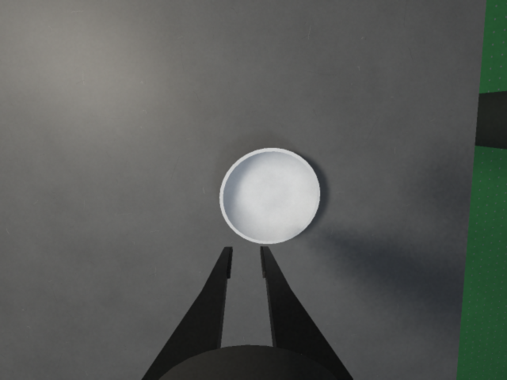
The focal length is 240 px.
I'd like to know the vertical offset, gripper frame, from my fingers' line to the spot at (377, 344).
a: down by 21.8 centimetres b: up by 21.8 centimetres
a
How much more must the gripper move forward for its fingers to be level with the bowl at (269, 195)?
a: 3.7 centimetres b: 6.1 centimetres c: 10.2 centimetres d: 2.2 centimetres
c
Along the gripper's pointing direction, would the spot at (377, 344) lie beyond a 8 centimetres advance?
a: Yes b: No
a
